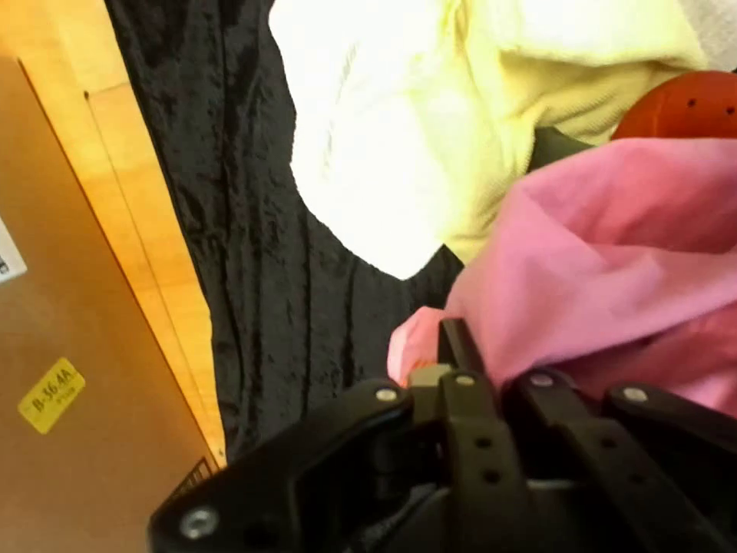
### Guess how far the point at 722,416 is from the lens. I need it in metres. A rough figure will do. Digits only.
0.11

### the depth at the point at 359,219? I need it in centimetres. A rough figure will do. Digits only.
36

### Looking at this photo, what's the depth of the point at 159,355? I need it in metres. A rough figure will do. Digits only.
0.47

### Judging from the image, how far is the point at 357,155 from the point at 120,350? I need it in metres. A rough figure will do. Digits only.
0.25

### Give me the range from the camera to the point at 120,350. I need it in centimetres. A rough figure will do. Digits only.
43

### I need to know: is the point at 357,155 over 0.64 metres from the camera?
no

